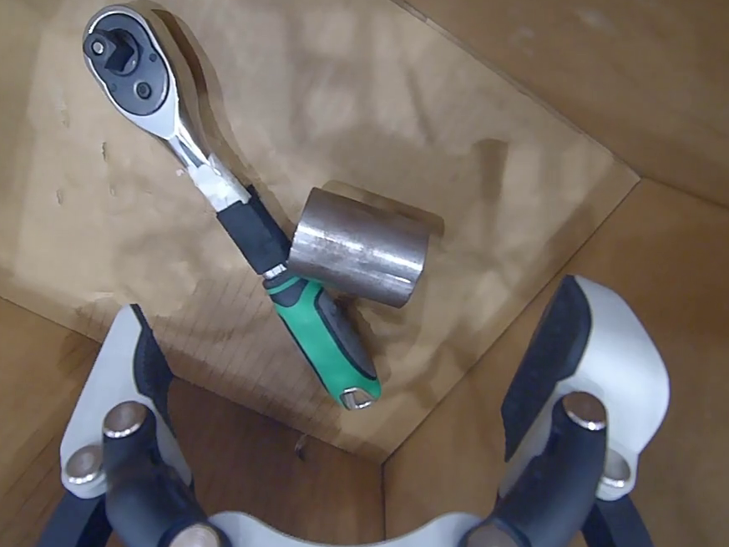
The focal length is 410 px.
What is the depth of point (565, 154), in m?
0.172
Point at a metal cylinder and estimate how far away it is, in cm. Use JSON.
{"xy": [366, 252], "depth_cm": 15.9}
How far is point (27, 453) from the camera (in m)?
0.161
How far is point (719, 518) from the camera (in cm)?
9.8
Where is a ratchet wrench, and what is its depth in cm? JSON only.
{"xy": [132, 53], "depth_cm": 14.5}
